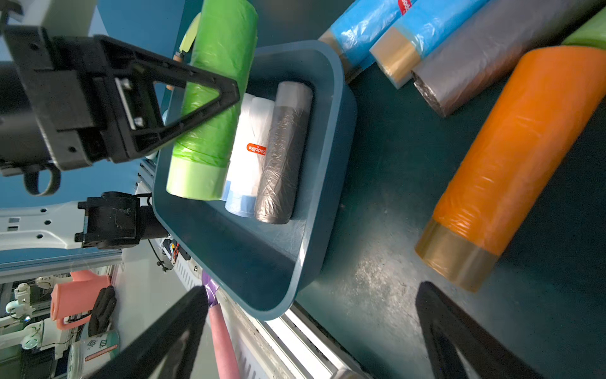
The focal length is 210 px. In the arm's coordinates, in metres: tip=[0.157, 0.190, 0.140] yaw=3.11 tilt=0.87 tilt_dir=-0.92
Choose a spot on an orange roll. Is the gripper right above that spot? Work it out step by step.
Orange roll: at (495, 179)
Where the gripper would land: (392, 260)
Gap right in the picture ≈ 0.075 m
Gap up in the picture ≈ 0.058 m
Picture right, in the arm's axes = (cos(yaw), sin(yaw)) = (cos(3.11), sin(3.11)) = (-1.000, 0.032)
Picture up, in the arm's axes = (-sin(yaw), cos(yaw)) = (-0.032, -1.000)
Move = gap right × picture right + gap up × picture up = 0.075 × (-1.000, 0.032) + 0.058 × (-0.032, -1.000) = (-0.077, -0.056) m
New position = tip + move = (0.157, 0.190) + (-0.077, -0.056) = (0.080, 0.134) m
Distance to move = √((-0.077)² + (-0.056)²) = 0.095 m
Lined up (within 0.02 m)? 0.095 ≥ 0.02, so no
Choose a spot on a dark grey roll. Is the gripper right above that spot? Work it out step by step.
Dark grey roll: at (276, 194)
Where the gripper would land: (392, 260)
Gap right in the picture ≈ -0.110 m
Gap up in the picture ≈ 0.062 m
Picture right, in the arm's axes = (cos(yaw), sin(yaw)) = (cos(3.11), sin(3.11)) = (-1.000, 0.032)
Picture up, in the arm's axes = (-sin(yaw), cos(yaw)) = (-0.032, -1.000)
Move = gap right × picture right + gap up × picture up = -0.110 × (-1.000, 0.032) + 0.062 × (-0.032, -1.000) = (0.108, -0.066) m
New position = tip + move = (0.157, 0.190) + (0.108, -0.066) = (0.265, 0.124) m
Distance to move = √(0.108² + (-0.066)²) = 0.127 m
Lined up (within 0.02 m)? 0.127 ≥ 0.02, so no
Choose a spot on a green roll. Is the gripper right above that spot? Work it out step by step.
Green roll: at (226, 38)
Where the gripper would land: (392, 260)
Gap right in the picture ≈ -0.072 m
Gap up in the picture ≈ 0.157 m
Picture right, in the arm's axes = (cos(yaw), sin(yaw)) = (cos(3.11), sin(3.11)) = (-1.000, 0.032)
Picture up, in the arm's axes = (-sin(yaw), cos(yaw)) = (-0.032, -1.000)
Move = gap right × picture right + gap up × picture up = -0.072 × (-1.000, 0.032) + 0.157 × (-0.032, -1.000) = (0.067, -0.159) m
New position = tip + move = (0.157, 0.190) + (0.067, -0.159) = (0.224, 0.031) m
Distance to move = √(0.067² + (-0.159)²) = 0.173 m
Lined up (within 0.02 m)? 0.173 ≥ 0.02, so no
